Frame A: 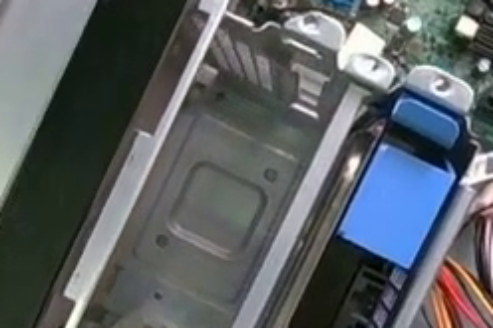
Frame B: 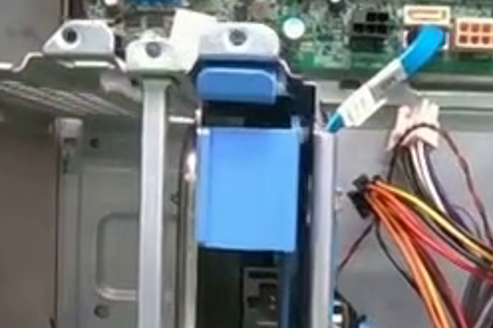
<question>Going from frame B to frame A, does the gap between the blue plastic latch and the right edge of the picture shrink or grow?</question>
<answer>Shrink</answer>
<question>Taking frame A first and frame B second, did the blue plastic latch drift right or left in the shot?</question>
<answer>Left</answer>
